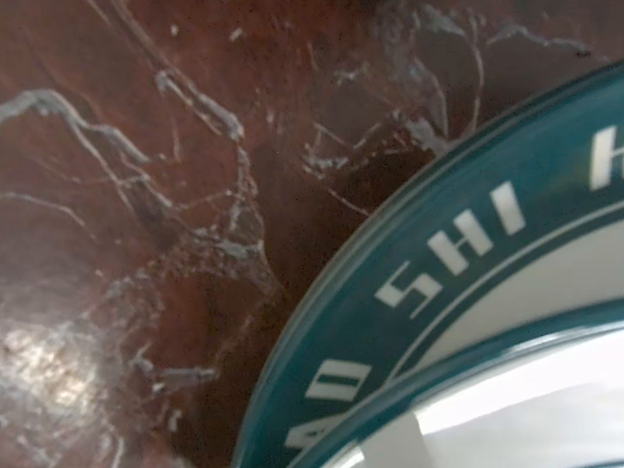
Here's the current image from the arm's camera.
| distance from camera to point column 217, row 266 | 4.2 inches |
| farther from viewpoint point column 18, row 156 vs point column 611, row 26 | point column 611, row 26 |
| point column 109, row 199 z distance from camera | 3.9 inches |
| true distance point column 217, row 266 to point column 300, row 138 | 1.2 inches |
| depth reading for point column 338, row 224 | 4.3 inches |
